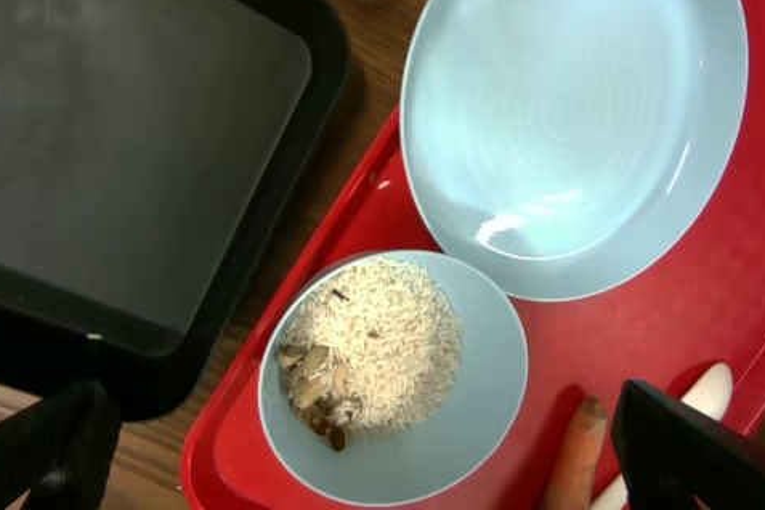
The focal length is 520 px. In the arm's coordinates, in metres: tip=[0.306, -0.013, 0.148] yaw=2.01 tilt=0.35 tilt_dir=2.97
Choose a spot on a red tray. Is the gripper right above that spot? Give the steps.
Red tray: pixel (749, 302)
Spot straight below the gripper: (293, 236)
Gap right in the image ≈ 0.275 m
Gap up in the image ≈ -0.050 m
Image right, in the arm's axes = (cos(yaw), sin(yaw)) = (cos(2.01), sin(2.01)) = (-0.425, 0.905)
Image up, in the arm's axes = (-sin(yaw), cos(yaw)) = (-0.905, -0.425)
Move = gap right × image right + gap up × image up = 0.275 × (-0.425, 0.905) + (-0.050) × (-0.905, -0.425) = (-0.072, 0.270) m
Goal = tip + move = (0.306, -0.013) + (-0.072, 0.270) = (0.234, 0.257) m
Distance to move = √((-0.072)² + 0.270²) = 0.279 m
Lined up (within 0.02 m)? 0.279 ≥ 0.02, so no
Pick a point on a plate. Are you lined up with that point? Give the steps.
Plate: pixel (574, 93)
Spot straight below the gripper: (293, 236)
Gap right in the image ≈ 0.140 m
Gap up in the image ≈ 0.070 m
Image right, in the arm's axes = (cos(yaw), sin(yaw)) = (cos(2.01), sin(2.01)) = (-0.425, 0.905)
Image up, in the arm's axes = (-sin(yaw), cos(yaw)) = (-0.905, -0.425)
Move = gap right × image right + gap up × image up = 0.140 × (-0.425, 0.905) + 0.070 × (-0.905, -0.425) = (-0.123, 0.097) m
Goal = tip + move = (0.306, -0.013) + (-0.123, 0.097) = (0.183, 0.084) m
Distance to move = √((-0.123)² + 0.097²) = 0.157 m
Lined up (within 0.02 m)? 0.157 ≥ 0.02, so no
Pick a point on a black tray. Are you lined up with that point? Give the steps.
Black tray: pixel (45, 124)
Spot straight below the gripper: (293, 236)
Gap right in the image ≈ -0.105 m
Gap up in the image ≈ 0.052 m
Image right, in the arm's axes = (cos(yaw), sin(yaw)) = (cos(2.01), sin(2.01)) = (-0.425, 0.905)
Image up, in the arm's axes = (-sin(yaw), cos(yaw)) = (-0.905, -0.425)
Move = gap right × image right + gap up × image up = -0.105 × (-0.425, 0.905) + 0.052 × (-0.905, -0.425) = (-0.002, -0.117) m
Goal = tip + move = (0.306, -0.013) + (-0.002, -0.117) = (0.304, -0.130) m
Distance to move = √((-0.002)² + (-0.117)²) = 0.117 m
Lined up (within 0.02 m)? 0.117 ≥ 0.02, so no
